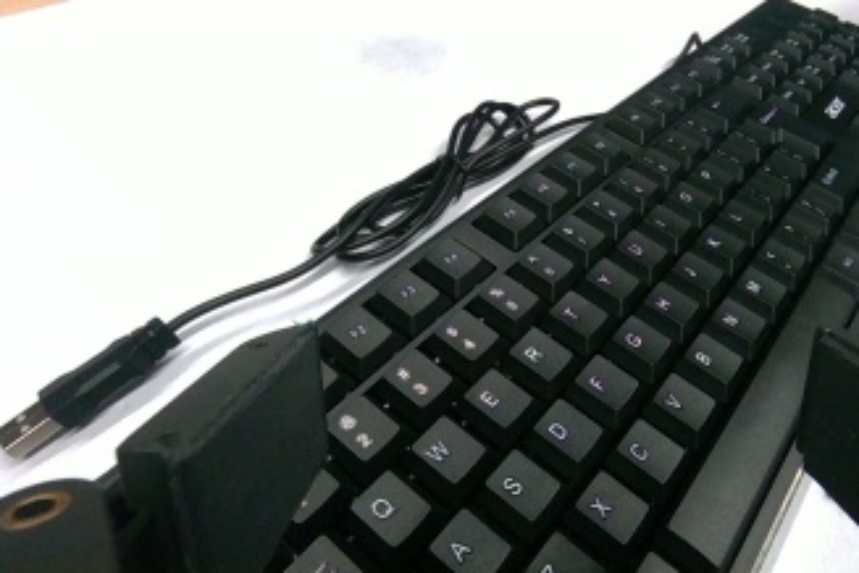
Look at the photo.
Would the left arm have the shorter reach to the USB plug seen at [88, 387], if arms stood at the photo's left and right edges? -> yes
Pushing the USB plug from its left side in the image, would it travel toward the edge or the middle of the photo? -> the middle
